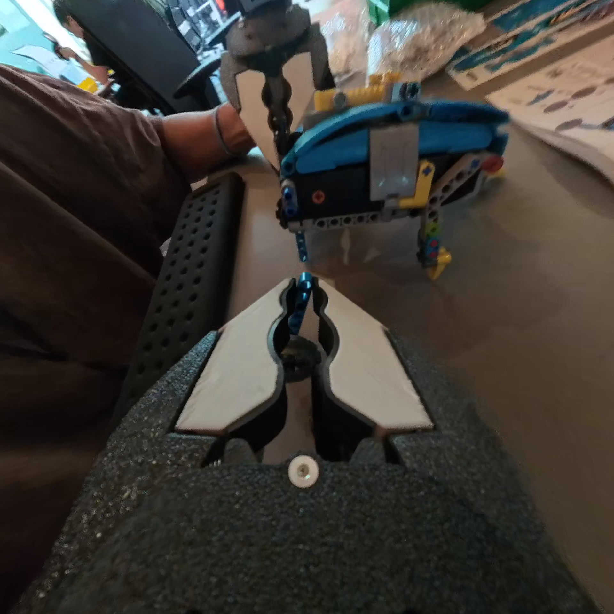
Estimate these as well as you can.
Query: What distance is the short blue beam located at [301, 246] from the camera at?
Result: Approx. 22.3cm.
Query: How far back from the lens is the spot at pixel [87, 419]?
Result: Approx. 25.0cm.
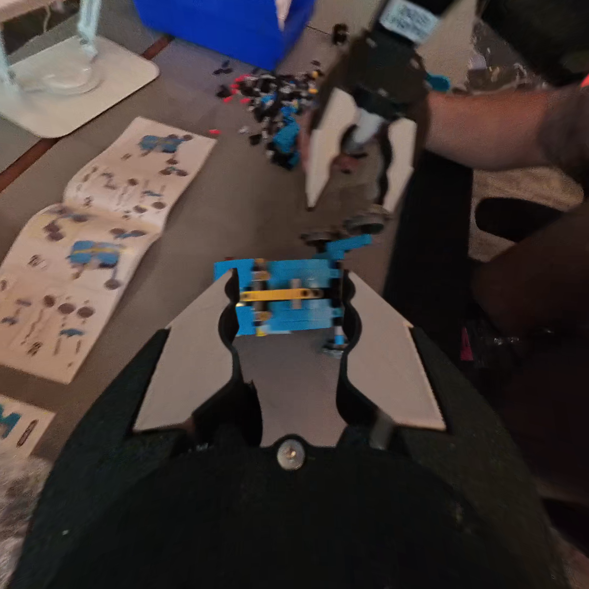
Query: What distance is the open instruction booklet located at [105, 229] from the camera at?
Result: Approx. 29.0cm.
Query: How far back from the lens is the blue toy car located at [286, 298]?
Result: Approx. 19.7cm.
